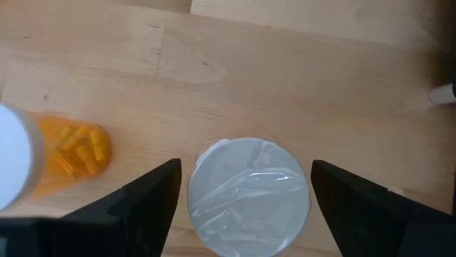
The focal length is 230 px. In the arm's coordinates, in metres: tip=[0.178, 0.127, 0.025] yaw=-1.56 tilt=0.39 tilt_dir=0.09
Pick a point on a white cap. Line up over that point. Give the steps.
White cap: at (23, 150)
Going straight down, the gripper lands at: (249, 168)
Gap right in the picture ≈ -0.084 m
Gap up in the picture ≈ 0.009 m
Picture right, in the arm's axes = (cos(yaw), sin(yaw)) = (cos(-1.56), sin(-1.56)) = (0.011, -1.000)
Picture up, in the arm's axes = (-sin(yaw), cos(yaw)) = (1.000, 0.011)
Move = gap right × picture right + gap up × picture up = -0.084 × (0.011, -1.000) + 0.009 × (1.000, 0.011) = (0.008, 0.084) m
Target = tip + move = (0.178, 0.127) + (0.008, 0.084) = (0.186, 0.211) m
Distance to move = √(0.008² + 0.084²) = 0.084 m
Lined up to begin with (within 0.02 m)? 0.084 ≥ 0.02, so no
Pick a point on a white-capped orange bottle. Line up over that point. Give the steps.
White-capped orange bottle: at (55, 146)
Going straight down, the gripper lands at: (249, 168)
Gap right in the picture ≈ -0.087 m
Gap up in the picture ≈ 0.010 m
Picture right, in the arm's axes = (cos(yaw), sin(yaw)) = (cos(-1.56), sin(-1.56)) = (0.011, -1.000)
Picture up, in the arm's axes = (-sin(yaw), cos(yaw)) = (1.000, 0.011)
Move = gap right × picture right + gap up × picture up = -0.087 × (0.011, -1.000) + 0.010 × (1.000, 0.011) = (0.009, 0.087) m
Target = tip + move = (0.178, 0.127) + (0.009, 0.087) = (0.187, 0.214) m
Distance to move = √(0.009² + 0.087²) = 0.087 m
Lined up to begin with (within 0.02 m)? 0.087 ≥ 0.02, so no
